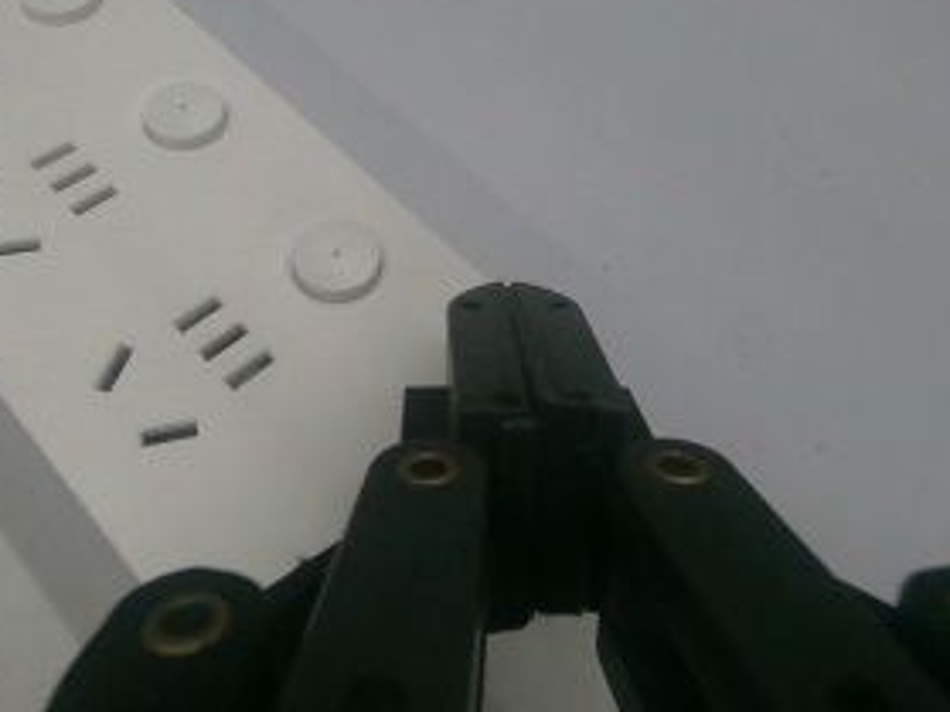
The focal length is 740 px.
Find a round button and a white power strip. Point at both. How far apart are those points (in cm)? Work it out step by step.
Round button: at (338, 260), depth ≈ 11.8 cm
White power strip: at (182, 284), depth ≈ 11.5 cm
Difference across the image ≈ 2.4 cm
Depth difference = 11.8 − 11.5 = 0.3 cm
Distance = √(difference across the image² + depth difference²) = √(2.4² + 0.3²) = 2.4 cm
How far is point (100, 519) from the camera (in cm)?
9.6
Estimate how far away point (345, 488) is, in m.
0.101
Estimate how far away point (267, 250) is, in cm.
12.0
